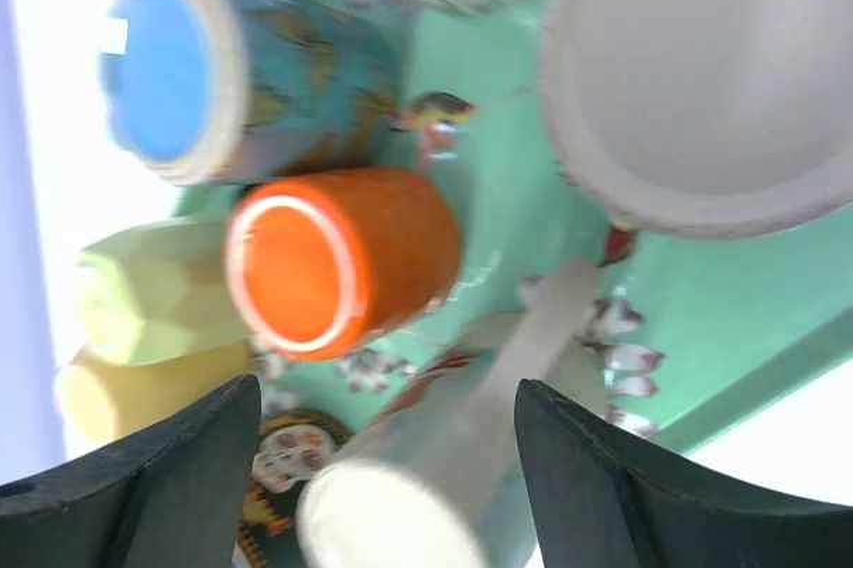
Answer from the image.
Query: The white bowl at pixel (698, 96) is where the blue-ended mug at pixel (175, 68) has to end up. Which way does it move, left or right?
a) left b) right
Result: b)
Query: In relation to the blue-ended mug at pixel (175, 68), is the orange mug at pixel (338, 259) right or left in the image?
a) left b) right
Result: b)
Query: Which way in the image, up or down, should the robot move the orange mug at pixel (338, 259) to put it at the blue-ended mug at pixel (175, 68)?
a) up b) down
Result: a)
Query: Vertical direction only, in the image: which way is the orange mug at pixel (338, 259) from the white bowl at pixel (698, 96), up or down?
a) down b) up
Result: a)
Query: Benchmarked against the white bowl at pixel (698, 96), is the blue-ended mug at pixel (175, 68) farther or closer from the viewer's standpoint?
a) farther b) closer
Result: a)
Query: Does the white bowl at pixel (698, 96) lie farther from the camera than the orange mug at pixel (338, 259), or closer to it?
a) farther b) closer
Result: b)
